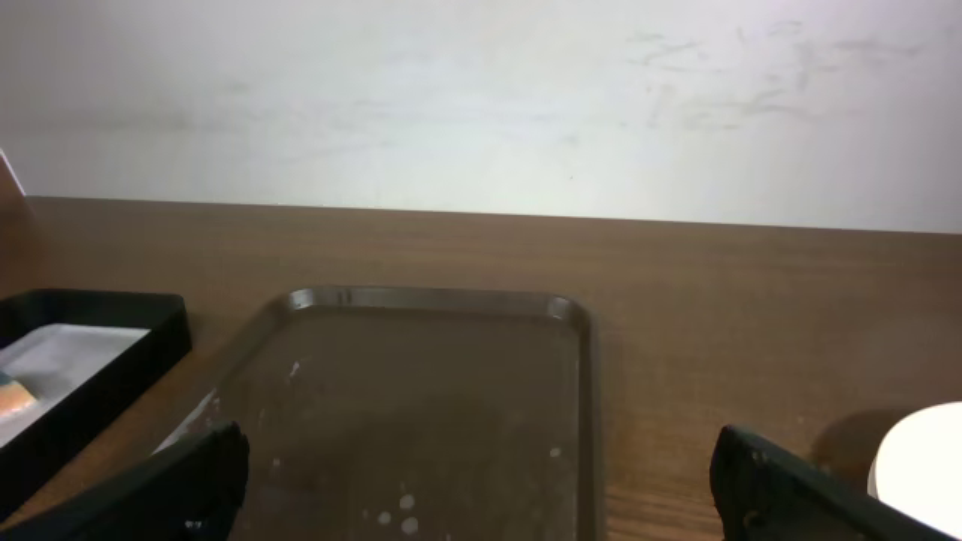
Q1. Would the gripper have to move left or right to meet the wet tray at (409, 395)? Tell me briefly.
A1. Confirmed: left.

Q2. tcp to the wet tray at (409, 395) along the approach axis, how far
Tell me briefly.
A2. 8 inches in the pointing direction.

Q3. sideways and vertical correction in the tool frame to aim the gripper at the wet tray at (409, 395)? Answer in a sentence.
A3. It's 2 inches to the left and 6 inches down.

